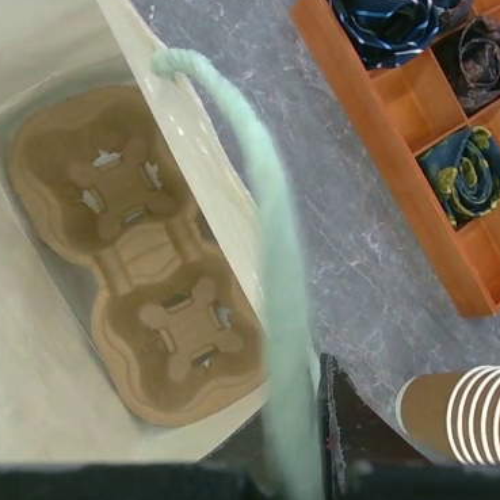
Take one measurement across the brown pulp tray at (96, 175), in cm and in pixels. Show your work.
Physical span ≈ 21.1 cm
Edge pixels: (60, 105), (215, 410)
Span in the image = √((215 − 60)² + (410 − 105)²) = 342 px
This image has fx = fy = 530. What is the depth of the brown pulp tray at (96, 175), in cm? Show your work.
Distance = focal length × physical span ÷ span in the image = 530 × 21.1 ÷ 342 = 32.7 cm
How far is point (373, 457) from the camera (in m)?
0.077
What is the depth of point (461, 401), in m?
0.418
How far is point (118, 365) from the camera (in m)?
0.326
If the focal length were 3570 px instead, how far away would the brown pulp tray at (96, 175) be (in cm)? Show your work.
Distance = focal length × physical span ÷ span in the image = 3570 × 21.1 ÷ 342 = 220.3 cm
